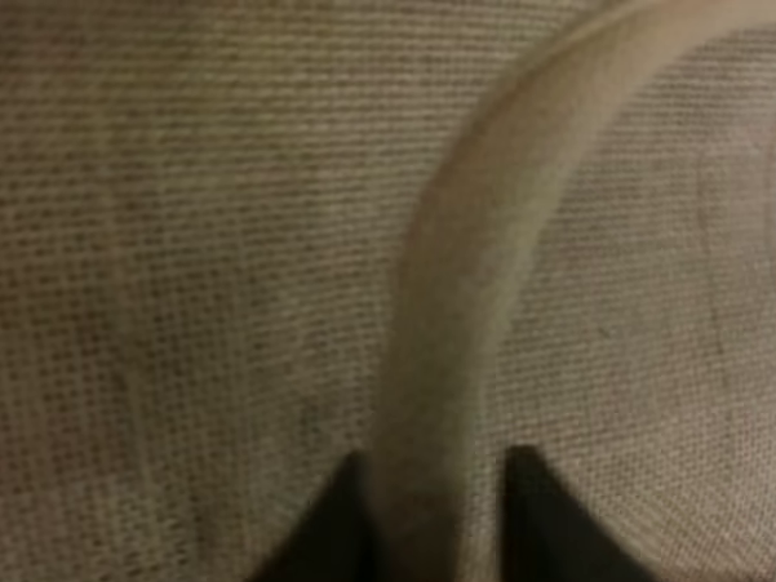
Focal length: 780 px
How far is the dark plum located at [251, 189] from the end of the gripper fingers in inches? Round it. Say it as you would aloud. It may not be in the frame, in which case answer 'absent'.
absent
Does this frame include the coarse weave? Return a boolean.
true
